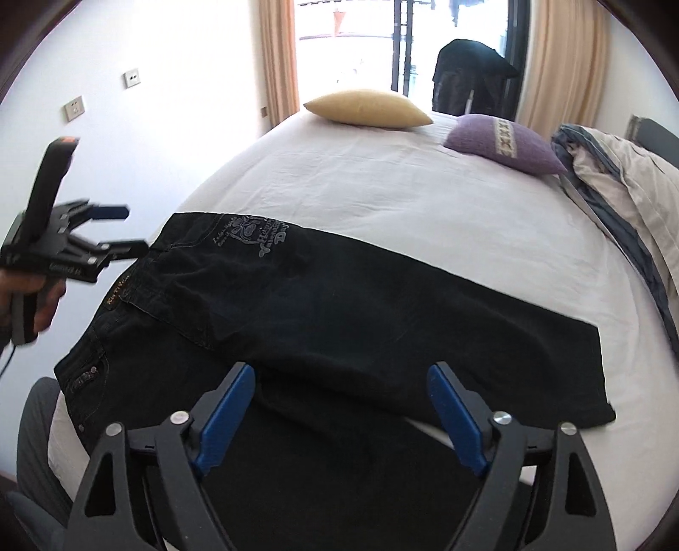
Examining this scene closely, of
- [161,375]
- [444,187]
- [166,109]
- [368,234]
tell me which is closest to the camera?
[161,375]

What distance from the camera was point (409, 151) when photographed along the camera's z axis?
62.7cm

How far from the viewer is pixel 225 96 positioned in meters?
1.30

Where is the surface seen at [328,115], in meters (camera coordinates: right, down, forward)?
(-0.039, -0.620, 0.763)

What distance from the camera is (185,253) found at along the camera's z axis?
0.32 meters

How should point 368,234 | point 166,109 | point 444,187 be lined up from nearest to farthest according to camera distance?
point 368,234
point 444,187
point 166,109

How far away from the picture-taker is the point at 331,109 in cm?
74.2

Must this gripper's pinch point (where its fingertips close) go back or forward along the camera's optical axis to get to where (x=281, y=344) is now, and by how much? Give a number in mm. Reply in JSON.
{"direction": "forward", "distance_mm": 102}

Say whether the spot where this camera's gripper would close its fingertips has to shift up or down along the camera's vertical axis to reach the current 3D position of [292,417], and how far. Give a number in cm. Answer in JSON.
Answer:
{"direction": "down", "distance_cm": 7.8}

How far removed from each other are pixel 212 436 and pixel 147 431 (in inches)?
1.00

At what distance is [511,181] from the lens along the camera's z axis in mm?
588

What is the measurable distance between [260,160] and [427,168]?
1.341 ft

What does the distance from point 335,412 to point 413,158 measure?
2.045 feet

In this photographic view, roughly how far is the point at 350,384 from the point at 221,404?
15.0 centimetres

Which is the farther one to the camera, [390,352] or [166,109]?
[166,109]

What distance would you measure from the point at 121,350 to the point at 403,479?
0.36 m

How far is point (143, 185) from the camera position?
94.3cm

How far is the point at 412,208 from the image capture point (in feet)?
1.45

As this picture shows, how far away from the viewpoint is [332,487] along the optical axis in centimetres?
18.0

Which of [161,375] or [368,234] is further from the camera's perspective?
[368,234]

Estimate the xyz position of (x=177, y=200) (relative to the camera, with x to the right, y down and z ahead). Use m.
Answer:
(-0.953, -0.541, 1.249)

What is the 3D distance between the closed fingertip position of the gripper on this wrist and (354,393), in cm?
10.5

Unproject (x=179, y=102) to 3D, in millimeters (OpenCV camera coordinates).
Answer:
(-882, -1047, 942)

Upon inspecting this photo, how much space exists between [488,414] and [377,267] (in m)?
0.24

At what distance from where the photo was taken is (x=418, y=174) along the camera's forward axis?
534mm

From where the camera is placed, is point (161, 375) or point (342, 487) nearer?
point (342, 487)

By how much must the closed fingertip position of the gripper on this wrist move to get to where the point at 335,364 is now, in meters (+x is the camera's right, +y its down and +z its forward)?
(-0.004, 0.026, 0.088)
